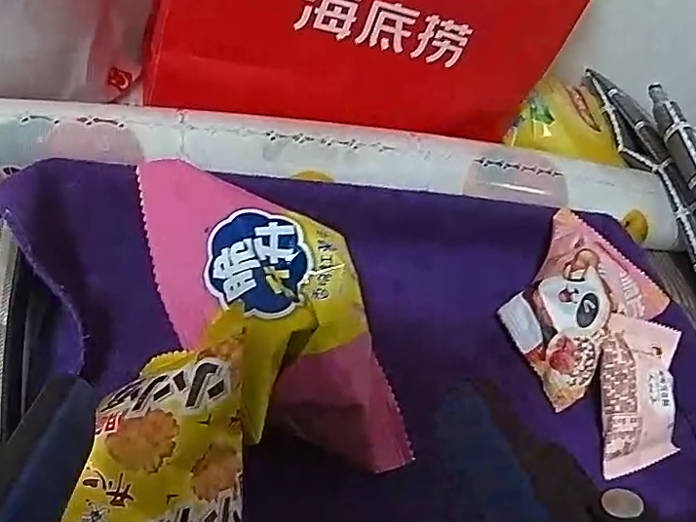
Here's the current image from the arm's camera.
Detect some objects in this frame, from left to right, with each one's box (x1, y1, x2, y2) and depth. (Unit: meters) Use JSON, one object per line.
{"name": "pink snack bag", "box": [135, 159, 413, 472], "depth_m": 0.191}
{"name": "yellow snack bag", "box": [504, 74, 624, 167], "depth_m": 0.394}
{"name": "small pink snack packet", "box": [599, 316, 681, 481], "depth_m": 0.236}

